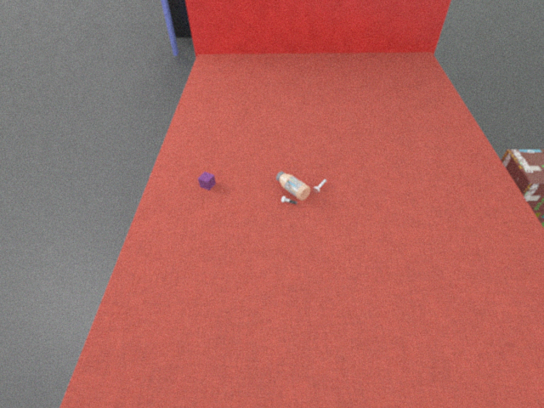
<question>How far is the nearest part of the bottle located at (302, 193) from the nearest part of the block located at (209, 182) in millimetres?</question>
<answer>182</answer>
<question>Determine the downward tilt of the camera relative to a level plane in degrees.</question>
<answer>47</answer>
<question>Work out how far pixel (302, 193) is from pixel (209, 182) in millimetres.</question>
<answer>272</answer>
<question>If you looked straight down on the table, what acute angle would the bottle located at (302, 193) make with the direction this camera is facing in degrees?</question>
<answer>41</answer>
